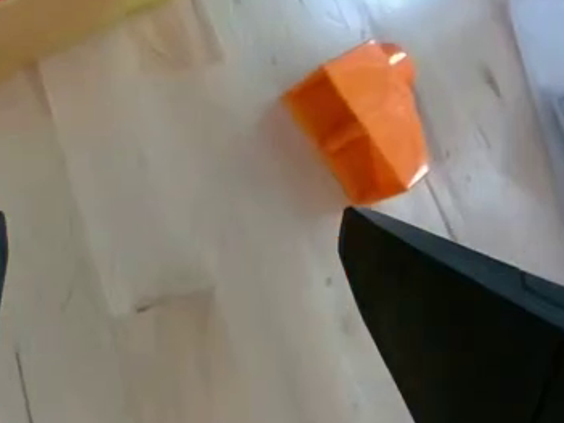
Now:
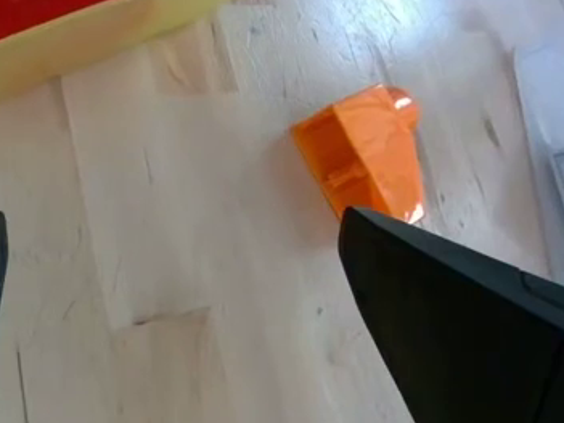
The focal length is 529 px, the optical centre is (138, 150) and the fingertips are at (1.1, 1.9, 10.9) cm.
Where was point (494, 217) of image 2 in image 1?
[501, 168]
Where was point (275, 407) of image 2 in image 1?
[291, 384]
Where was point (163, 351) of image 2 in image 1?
[167, 337]
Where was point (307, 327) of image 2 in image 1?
[318, 298]
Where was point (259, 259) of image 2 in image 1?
[261, 233]
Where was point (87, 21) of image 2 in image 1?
out of view
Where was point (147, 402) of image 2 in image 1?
[155, 390]
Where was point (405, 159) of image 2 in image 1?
[405, 116]
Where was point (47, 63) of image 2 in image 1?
[16, 46]
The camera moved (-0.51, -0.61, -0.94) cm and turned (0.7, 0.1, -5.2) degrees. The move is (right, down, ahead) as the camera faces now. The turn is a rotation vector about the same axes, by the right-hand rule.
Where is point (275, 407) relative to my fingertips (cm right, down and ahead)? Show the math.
Match in image 1: (291, 384)
Lens distortion: small
Corrected for the turn = (291, 384) rotated by (-0.7, -0.1, 5.2) degrees = (269, 405)
Shift in x = 269 - 275 = -6 px, too small to triangulate
Estimated depth ≈ 21.1 cm
Right of the camera ≈ 5.5 cm
Down from the camera ≈ 10.4 cm
From the fingertips = (right, down, depth) - fingertips = (5.5, 10.4, 21.1) - (1.1, 1.9, 10.9) = (4.4, 8.5, 10.2) cm
Is that point where the fingertips would close? no
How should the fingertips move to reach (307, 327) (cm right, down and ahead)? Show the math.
Match in image 1: (318, 298)
Lens distortion: small
Corrected for the turn = (318, 298) rotated by (-0.7, -0.1, 5.2) degrees = (303, 321)
Shift in y = 321 - 327 = -6 px, too small to triangulate
Estimated depth ≈ 22.8 cm
Right of the camera = (x - centre x) · depth / focal length = (307 - 138) · 22.8 / 529 = 7.3 cm
Down from the camera = (y - centre y) · depth / focal length = (327 - 150) · 22.8 / 529 = 7.6 cm
From the fingertips = (right, down, depth) - fingertips = (7.3, 7.6, 22.8) - (1.1, 1.9, 10.9) = (6.2, 5.7, 11.9) cm
Is that point where the fingertips would close? no
